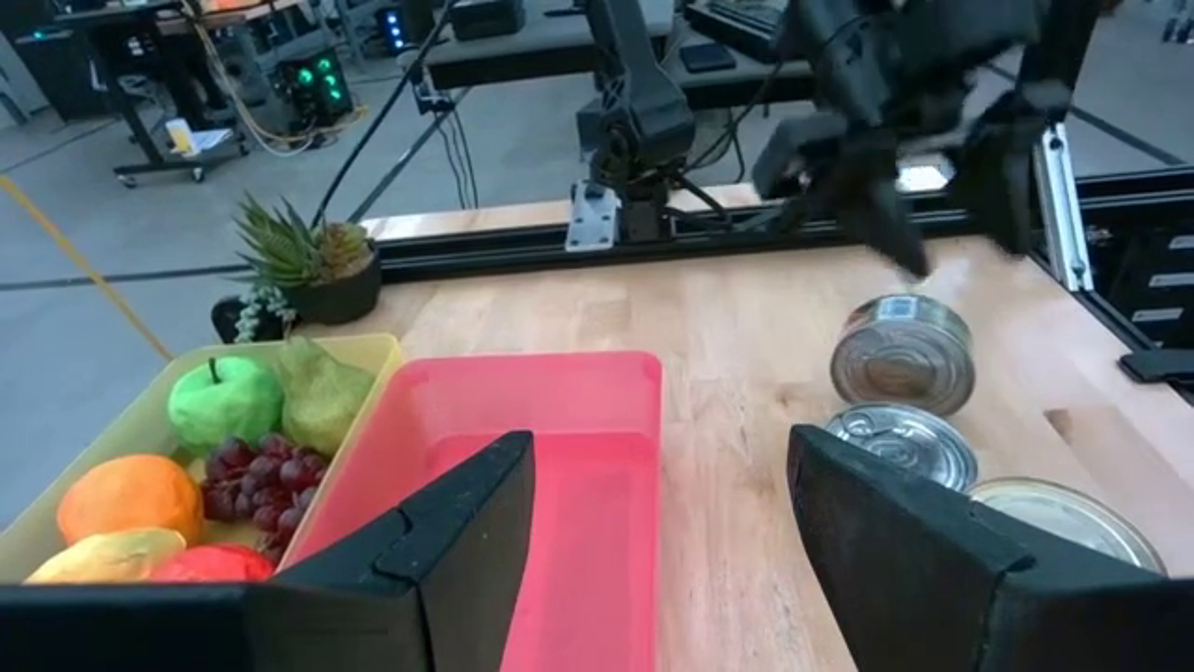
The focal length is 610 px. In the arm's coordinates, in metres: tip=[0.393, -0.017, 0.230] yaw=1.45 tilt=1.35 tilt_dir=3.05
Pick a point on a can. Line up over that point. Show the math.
Can: at (892, 430)
Going straight down, the gripper lands: below the image
Offset right in the image ≈ 0.145 m
Offset up in the image ≈ 0.197 m
Image right, in the arm's axes = (cos(yaw), sin(yaw)) = (cos(1.45), sin(1.45)) = (0.121, 0.993)
Image up, in the arm's axes = (-sin(yaw), cos(yaw)) = (-0.993, 0.121)
Move = offset right · image right + offset up · image up = 0.145 · (0.121, 0.993) + 0.197 · (-0.993, 0.121) = (-0.178, 0.168) m
Target = tip + move = (0.393, -0.017) + (-0.178, 0.168) = (0.215, 0.151) m
Distance to move = √((-0.178)² + 0.168²) = 0.245 m
Lined up before the move (within 0.02 m)? 0.245 ≥ 0.02, so no
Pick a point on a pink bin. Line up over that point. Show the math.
Pink bin: at (579, 398)
Going straight down, the gripper lands: below the image
Offset right in the image ≈ -0.049 m
Offset up in the image ≈ 0.266 m
Image right, in the arm's axes = (cos(yaw), sin(yaw)) = (cos(1.45), sin(1.45)) = (0.121, 0.993)
Image up, in the arm's axes = (-sin(yaw), cos(yaw)) = (-0.993, 0.121)
Move = offset right · image right + offset up · image up = -0.049 · (0.121, 0.993) + 0.266 · (-0.993, 0.121) = (-0.270, -0.016) m
Target = tip + move = (0.393, -0.017) + (-0.270, -0.016) = (0.123, -0.033) m
Distance to move = √((-0.270)² + (-0.016)²) = 0.270 m
Lined up before the move (within 0.02 m)? 0.270 ≥ 0.02, so no
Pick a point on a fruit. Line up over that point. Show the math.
Fruit: at (135, 493)
Going straight down, the gripper lands: below the image
Offset right in the image ≈ -0.306 m
Offset up in the image ≈ 0.166 m
Image right, in the arm's axes = (cos(yaw), sin(yaw)) = (cos(1.45), sin(1.45)) = (0.121, 0.993)
Image up, in the arm's axes = (-sin(yaw), cos(yaw)) = (-0.993, 0.121)
Move = offset right · image right + offset up · image up = -0.306 · (0.121, 0.993) + 0.166 · (-0.993, 0.121) = (-0.202, -0.284) m
Target = tip + move = (0.393, -0.017) + (-0.202, -0.284) = (0.191, -0.301) m
Distance to move = √((-0.202)² + (-0.284)²) = 0.349 m
Lined up before the move (within 0.02 m)? 0.349 ≥ 0.02, so no
